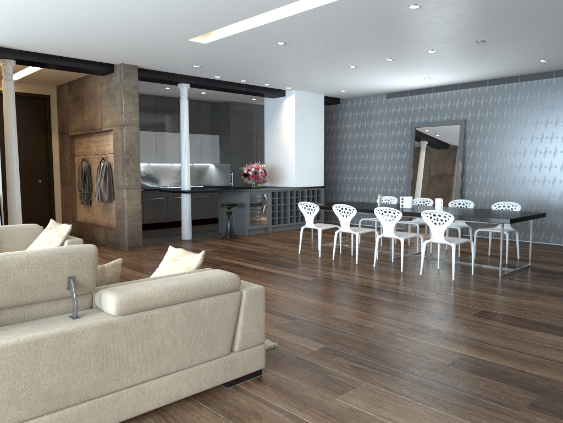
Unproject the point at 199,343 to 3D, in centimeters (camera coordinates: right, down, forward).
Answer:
(-47, 75, 278)

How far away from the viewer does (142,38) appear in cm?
624

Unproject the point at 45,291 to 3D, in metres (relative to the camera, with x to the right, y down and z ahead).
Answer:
(-1.15, 0.39, 2.37)

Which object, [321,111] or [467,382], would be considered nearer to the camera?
[467,382]

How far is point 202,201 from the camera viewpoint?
11610 millimetres

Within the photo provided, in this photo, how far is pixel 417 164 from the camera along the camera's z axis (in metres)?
10.3

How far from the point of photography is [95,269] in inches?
99.4

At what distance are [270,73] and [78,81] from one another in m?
3.57

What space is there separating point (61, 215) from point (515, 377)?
9235 mm

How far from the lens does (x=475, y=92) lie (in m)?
9.39

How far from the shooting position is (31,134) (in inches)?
379

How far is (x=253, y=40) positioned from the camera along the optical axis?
20.9 ft

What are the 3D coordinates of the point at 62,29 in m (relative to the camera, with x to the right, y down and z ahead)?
(-2.62, -2.17, 5.83)

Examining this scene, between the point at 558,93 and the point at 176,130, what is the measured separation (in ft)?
25.8

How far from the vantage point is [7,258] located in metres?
2.23

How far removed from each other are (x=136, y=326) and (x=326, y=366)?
1390mm

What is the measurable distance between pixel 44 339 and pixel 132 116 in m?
6.20

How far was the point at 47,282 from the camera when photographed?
2.36m

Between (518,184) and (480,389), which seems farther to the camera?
(518,184)

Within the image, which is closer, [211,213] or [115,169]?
[115,169]

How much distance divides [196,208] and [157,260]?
14.5 ft

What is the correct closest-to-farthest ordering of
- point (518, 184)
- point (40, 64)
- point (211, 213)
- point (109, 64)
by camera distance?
point (40, 64) → point (109, 64) → point (518, 184) → point (211, 213)

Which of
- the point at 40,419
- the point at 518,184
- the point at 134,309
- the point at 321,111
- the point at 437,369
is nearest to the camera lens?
the point at 40,419
